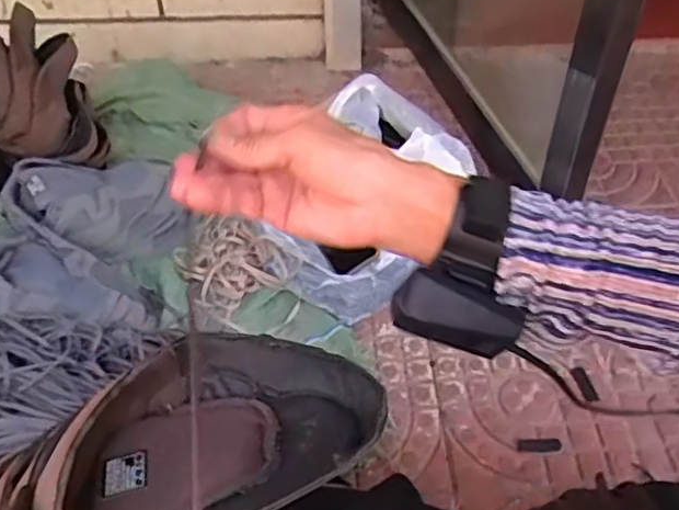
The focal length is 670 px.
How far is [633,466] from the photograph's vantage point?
87.5 cm

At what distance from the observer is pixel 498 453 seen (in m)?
0.891

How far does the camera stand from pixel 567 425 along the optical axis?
0.908 metres

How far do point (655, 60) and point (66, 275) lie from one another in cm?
144.1

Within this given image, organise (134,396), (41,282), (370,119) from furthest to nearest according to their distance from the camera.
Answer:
(370,119) → (41,282) → (134,396)

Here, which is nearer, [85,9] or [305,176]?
[305,176]

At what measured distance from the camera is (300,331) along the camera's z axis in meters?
1.055

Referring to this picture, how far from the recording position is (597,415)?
2.979ft

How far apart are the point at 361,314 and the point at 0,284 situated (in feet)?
1.667

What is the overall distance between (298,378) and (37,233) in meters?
0.687

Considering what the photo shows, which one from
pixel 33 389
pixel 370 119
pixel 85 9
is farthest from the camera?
pixel 85 9

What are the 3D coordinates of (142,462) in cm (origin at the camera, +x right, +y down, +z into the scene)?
(-12.7, 13.4, 44.2)

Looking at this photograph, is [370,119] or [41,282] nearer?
[41,282]

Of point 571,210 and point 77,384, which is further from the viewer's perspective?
point 77,384

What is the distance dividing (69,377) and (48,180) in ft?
1.122

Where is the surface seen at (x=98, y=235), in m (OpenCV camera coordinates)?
(-0.378, -0.031, 1.077)

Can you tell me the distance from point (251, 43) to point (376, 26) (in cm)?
34.7

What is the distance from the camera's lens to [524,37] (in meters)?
1.891

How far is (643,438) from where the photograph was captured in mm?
893

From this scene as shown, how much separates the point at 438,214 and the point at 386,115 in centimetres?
89.9

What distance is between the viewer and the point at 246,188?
0.384 m

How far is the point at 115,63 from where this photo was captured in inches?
60.72

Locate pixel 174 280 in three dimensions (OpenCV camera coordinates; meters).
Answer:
(-0.259, 0.040, 1.074)
